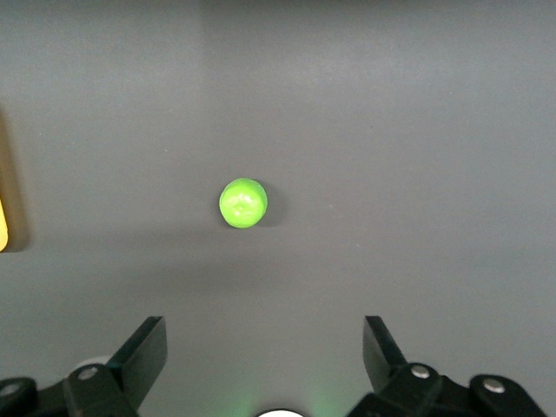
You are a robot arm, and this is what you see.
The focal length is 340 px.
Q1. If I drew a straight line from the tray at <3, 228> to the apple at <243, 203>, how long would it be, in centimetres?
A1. ~41.9 cm

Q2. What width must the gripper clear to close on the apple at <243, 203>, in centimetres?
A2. Approximately 7.9 cm.

